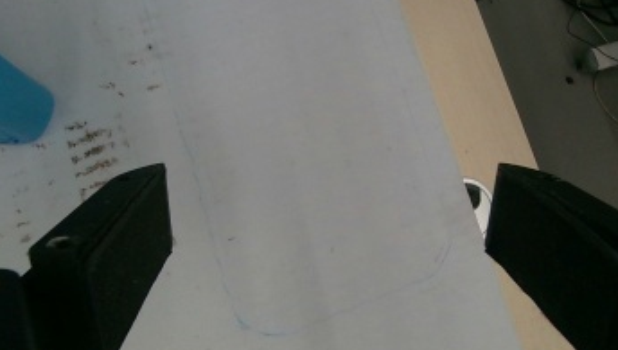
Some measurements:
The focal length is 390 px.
Q: What's the spatial distance between pixel (232, 194) and pixel (198, 167) in cm? Digits only.
A: 3.2
Q: Give the depth of pixel (441, 205) relative to the camera. Report lengths in cm. Digits only.
A: 31.6
Q: I want to know how far pixel (158, 45) is from the camera. Report lengths in cm. Digits only.
A: 28.6
Q: what's the real distance pixel (356, 191) to pixel (469, 225)
Report lengths in cm. Digits only.
A: 9.7
